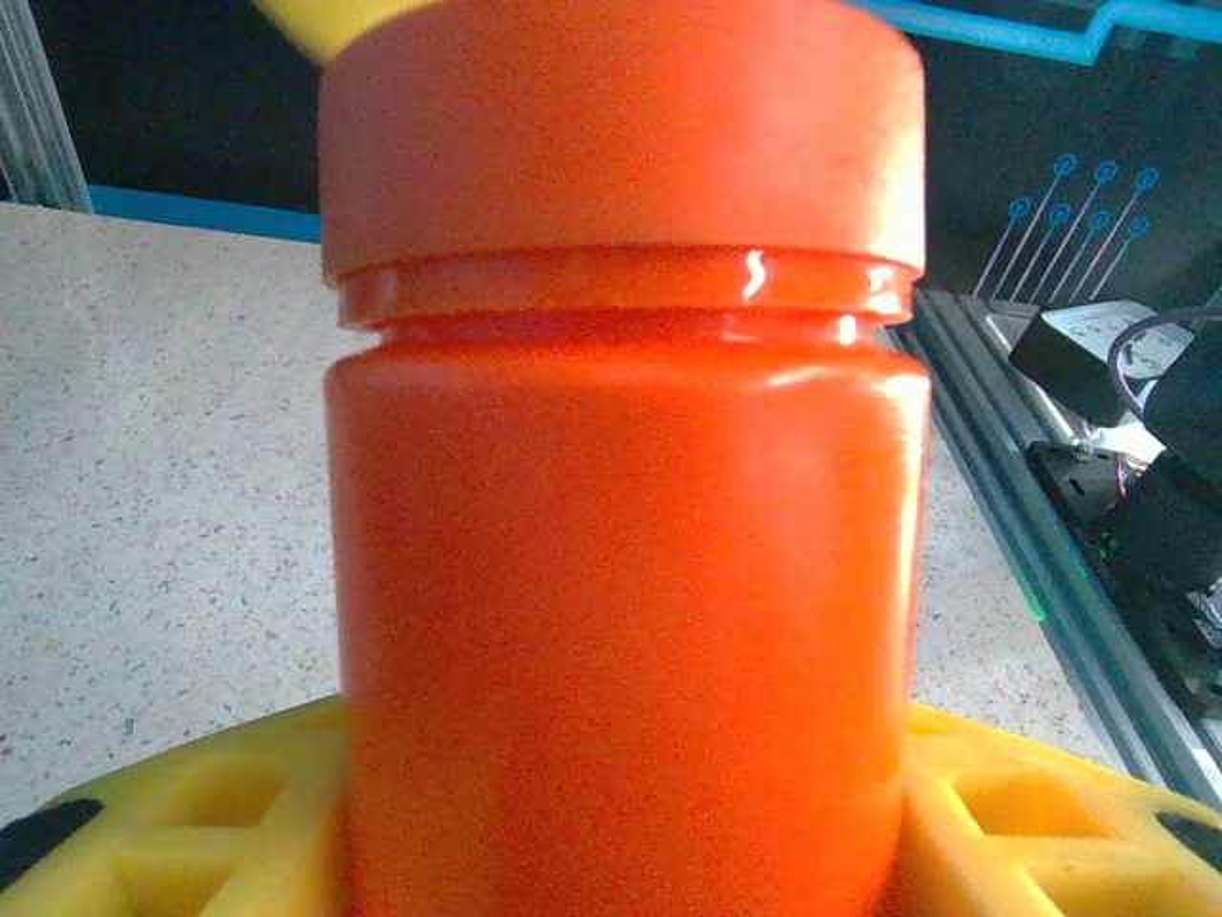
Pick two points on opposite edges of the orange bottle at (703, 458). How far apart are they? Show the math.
Real span ≈ 4.8 cm
Edges: (331, 458), (923, 458)
Span in pixels = 923 - 331 = 592 px
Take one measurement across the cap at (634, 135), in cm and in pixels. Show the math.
Real span ≈ 4.8 cm
Edges: (322, 141), (923, 131)
Span in pixels = √((923 - 322)² + (141 - 131)²) = 601 px
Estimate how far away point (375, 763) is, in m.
0.06
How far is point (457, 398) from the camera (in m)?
0.05
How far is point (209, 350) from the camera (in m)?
0.46
